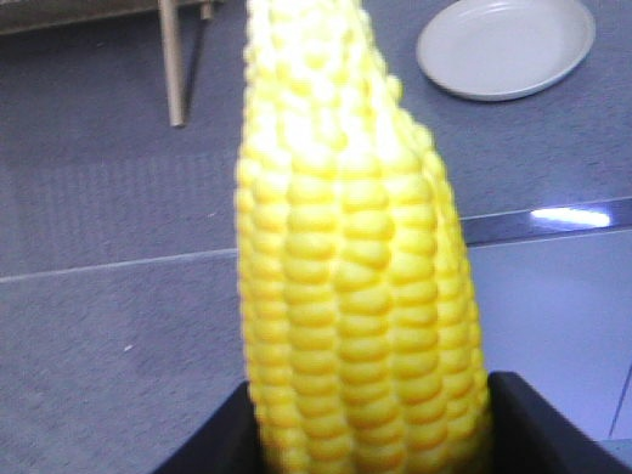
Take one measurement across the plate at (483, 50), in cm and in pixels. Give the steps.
True span ≈ 20.7 cm
Opposite edges: (417, 50), (588, 50)
Span in the image = 588 - 417 = 171 px
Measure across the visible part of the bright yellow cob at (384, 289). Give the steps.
True span ≈ 3.8 cm
Opposite edges: (242, 306), (469, 280)
Span in the image = sqrt((469 - 242)^2 + (306 - 280)^2) = 228 px
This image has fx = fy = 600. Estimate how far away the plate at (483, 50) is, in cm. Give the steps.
Depth = focal length * true span / span in the image = 600 * 20.7 / 171 = 72.6 cm
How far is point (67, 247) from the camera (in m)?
0.70
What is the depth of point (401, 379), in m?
0.09
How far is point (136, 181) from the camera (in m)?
0.76
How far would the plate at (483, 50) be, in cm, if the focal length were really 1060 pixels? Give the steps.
Depth = focal length * true span / span in the image = 1060 * 20.7 / 171 = 128.3 cm
